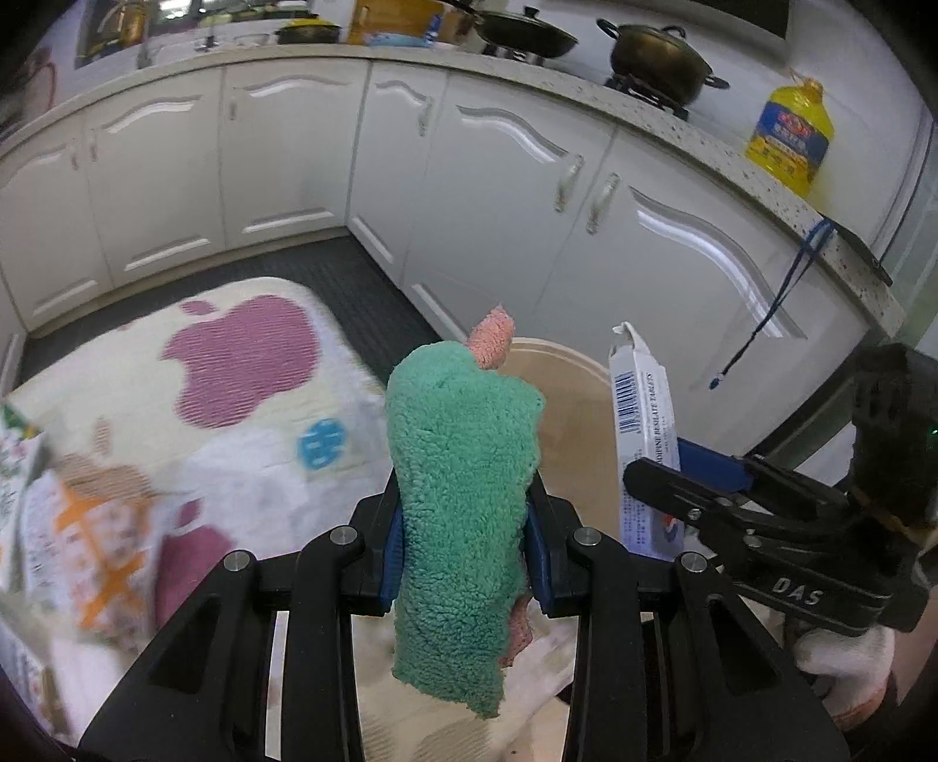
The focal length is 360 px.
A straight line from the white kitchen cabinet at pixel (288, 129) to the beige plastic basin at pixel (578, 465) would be 47.4 inches long.
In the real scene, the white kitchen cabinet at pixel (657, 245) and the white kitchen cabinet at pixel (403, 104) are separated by 30.4 inches, point to point.
